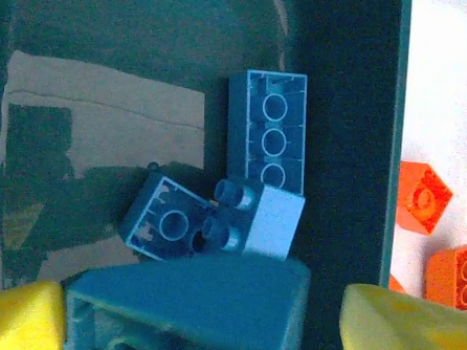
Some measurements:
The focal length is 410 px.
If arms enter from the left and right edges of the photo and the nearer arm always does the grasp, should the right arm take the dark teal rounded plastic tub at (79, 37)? no
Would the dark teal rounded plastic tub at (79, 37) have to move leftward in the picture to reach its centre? no
